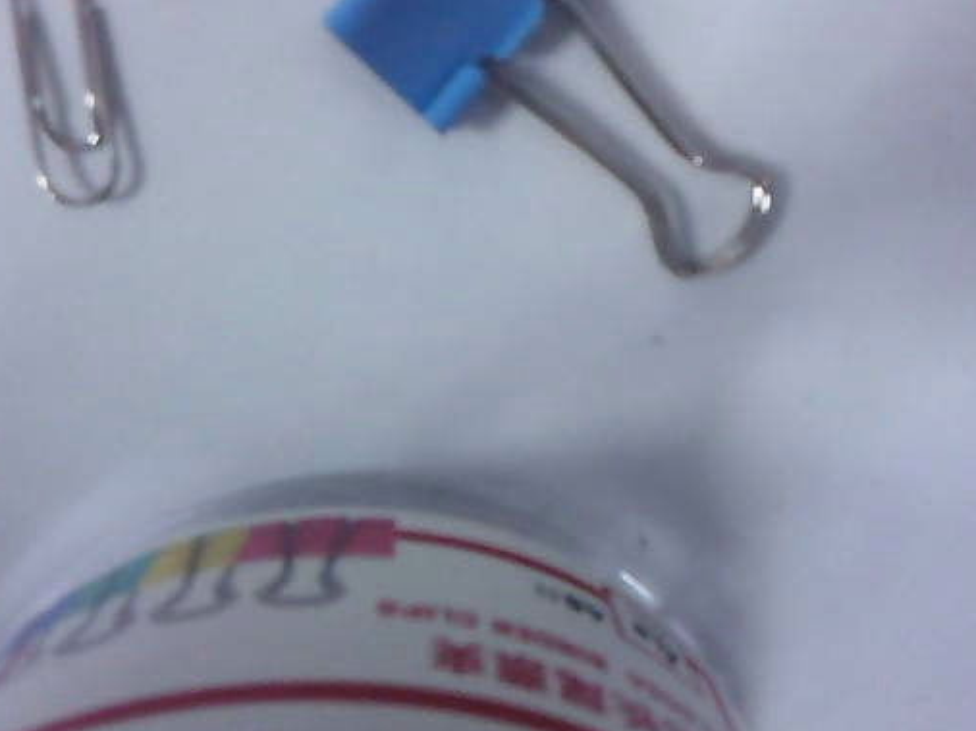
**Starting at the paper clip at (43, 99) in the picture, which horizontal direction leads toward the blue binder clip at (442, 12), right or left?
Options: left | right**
right

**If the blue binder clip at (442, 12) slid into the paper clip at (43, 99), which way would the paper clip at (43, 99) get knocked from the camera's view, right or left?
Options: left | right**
left

